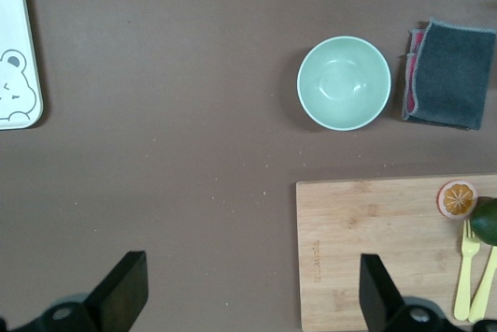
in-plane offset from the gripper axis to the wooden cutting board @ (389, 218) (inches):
7 right and 4 down
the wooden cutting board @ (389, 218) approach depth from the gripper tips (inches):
14
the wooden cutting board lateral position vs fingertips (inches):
7 right
